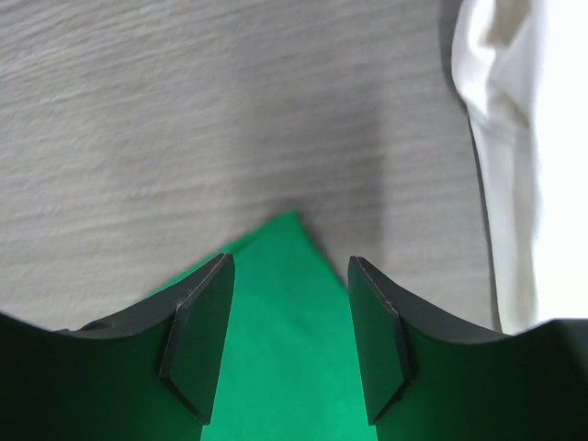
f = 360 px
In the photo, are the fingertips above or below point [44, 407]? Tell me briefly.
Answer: In the photo, the fingertips are above point [44, 407].
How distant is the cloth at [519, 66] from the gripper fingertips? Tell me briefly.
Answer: Around 110 mm to the cloth at [519, 66].
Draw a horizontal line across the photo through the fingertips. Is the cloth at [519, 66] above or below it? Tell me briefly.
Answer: The cloth at [519, 66] appears above the fingertips in the photo.
